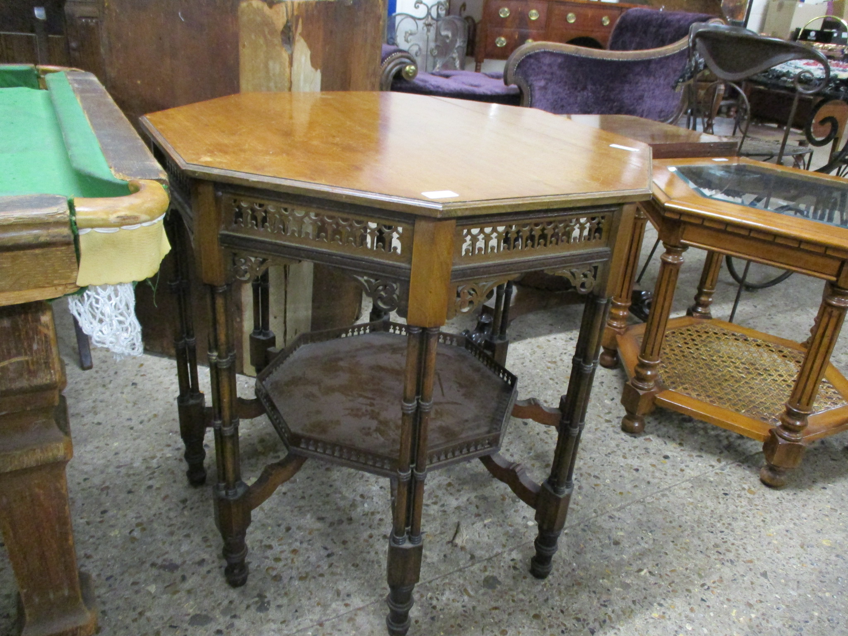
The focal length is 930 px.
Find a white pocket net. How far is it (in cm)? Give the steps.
Position in the image: (109, 318)
Endpoints: (85, 289), (140, 355)
Size in pixels = √((140 − 85)² + (355 − 289)²) = 86 px
Real size ≈ 10.9 cm
Distance from the camera = focal length × real size ÷ size in pixels = 930 × 10.9 ÷ 86 = 117.9 cm
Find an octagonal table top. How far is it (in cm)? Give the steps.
Position in the image: (403, 151)
Endpoints: (145, 126), (649, 172)
Size in pixels = √((649 − 145)² + (172 − 126)²) = 506 px
Real size ≈ 80.9 cm
Distance from the camera = focal length × real size ÷ size in pixels = 930 × 80.9 ÷ 506 = 148.7 cm
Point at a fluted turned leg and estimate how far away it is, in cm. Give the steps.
Position in the image: (228, 440)
Endpoints: (218, 287), (236, 585)
Size in pixels = √((236 − 218)² + (585 − 287)²) = 299 px
Real size ≈ 50.1 cm
Distance from the camera = focal length × real size ÷ size in pixels = 930 × 50.1 ÷ 299 = 155.8 cm
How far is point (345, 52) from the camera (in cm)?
217.7
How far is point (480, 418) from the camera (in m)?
1.695
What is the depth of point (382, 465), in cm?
156.9
